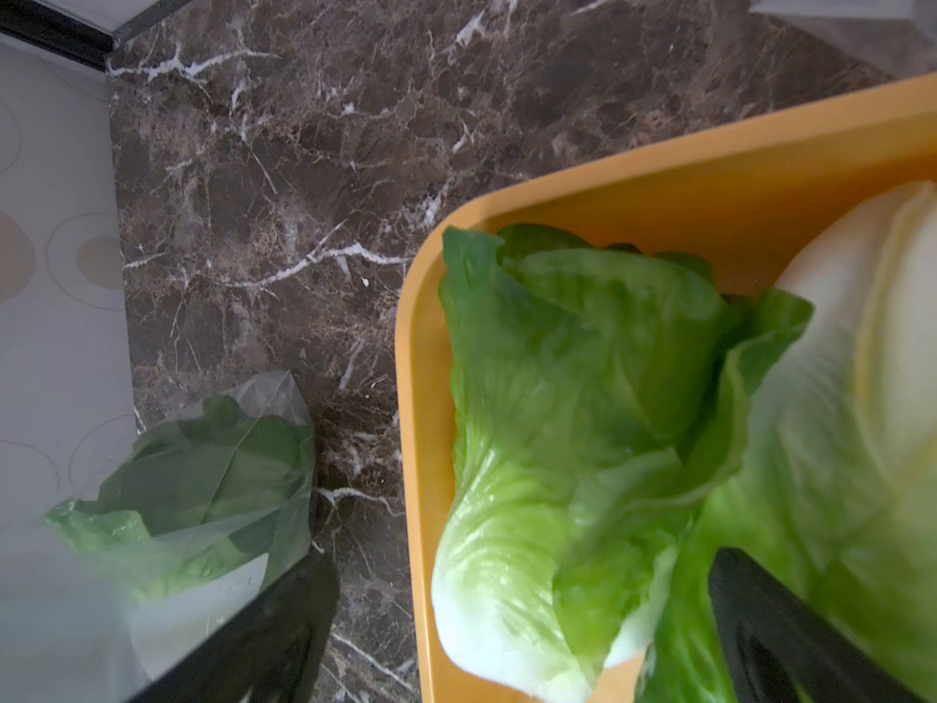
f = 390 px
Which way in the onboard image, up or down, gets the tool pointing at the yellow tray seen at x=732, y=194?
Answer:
Up.
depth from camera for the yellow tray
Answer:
0.125 m.
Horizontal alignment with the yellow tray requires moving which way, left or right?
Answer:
Right.
